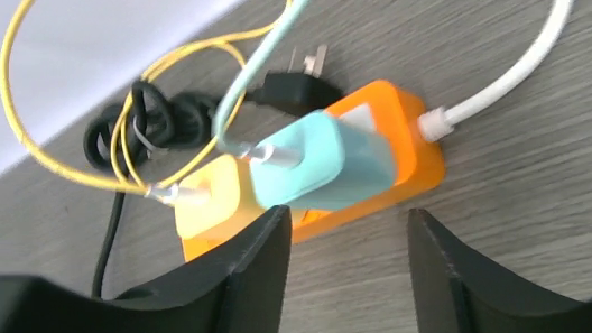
Q: To make the teal plug at pixel (x=321, y=163) bump the yellow plug at pixel (x=213, y=199) by a sideways shove, should the shove go leftward or rightward, as the camera sees it?
A: leftward
Q: Would pulling the teal plug at pixel (x=321, y=163) toward the yellow plug at pixel (x=213, y=199) mean dragging it to the left in the image?
A: yes
